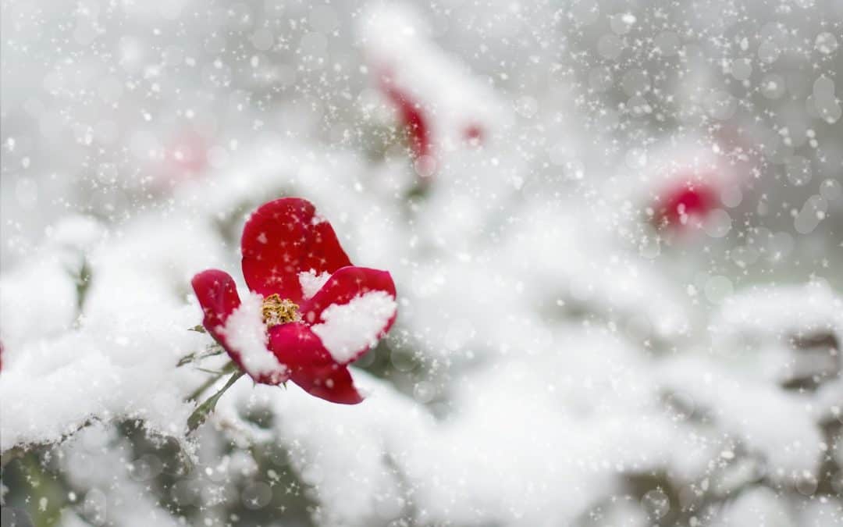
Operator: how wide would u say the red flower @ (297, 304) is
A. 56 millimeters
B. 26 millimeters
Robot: A
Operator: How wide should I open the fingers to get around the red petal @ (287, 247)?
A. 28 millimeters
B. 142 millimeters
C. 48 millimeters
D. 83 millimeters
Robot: A
